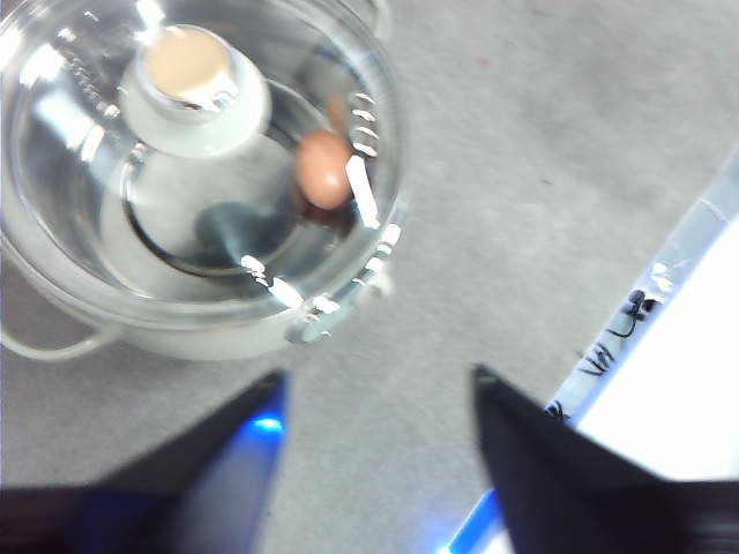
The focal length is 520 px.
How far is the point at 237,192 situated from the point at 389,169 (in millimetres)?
150

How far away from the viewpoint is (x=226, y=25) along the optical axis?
349mm

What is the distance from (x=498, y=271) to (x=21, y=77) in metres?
0.37

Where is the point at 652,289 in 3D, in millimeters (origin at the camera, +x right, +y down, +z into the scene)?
(254, 11, 488)

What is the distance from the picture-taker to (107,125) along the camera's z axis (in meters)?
0.36

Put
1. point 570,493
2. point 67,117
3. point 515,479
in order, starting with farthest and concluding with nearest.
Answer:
point 67,117
point 515,479
point 570,493

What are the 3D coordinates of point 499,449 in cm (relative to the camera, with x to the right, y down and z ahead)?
(2.5, 3.6, 11.0)

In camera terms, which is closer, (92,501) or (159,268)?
(92,501)

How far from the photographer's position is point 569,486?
80 millimetres

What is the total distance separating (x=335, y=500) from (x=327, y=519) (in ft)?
0.05

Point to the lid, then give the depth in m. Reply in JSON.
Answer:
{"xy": [198, 173], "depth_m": 0.414}

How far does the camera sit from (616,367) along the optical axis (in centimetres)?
46.3

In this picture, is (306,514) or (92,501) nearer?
(92,501)

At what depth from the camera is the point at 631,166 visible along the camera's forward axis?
0.51 m

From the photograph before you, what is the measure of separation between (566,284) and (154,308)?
1.141ft

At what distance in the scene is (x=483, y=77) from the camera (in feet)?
1.67

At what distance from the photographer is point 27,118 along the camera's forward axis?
302 mm

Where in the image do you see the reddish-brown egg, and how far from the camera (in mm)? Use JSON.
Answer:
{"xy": [321, 170], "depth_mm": 369}

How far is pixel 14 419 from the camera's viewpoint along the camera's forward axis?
0.37 m
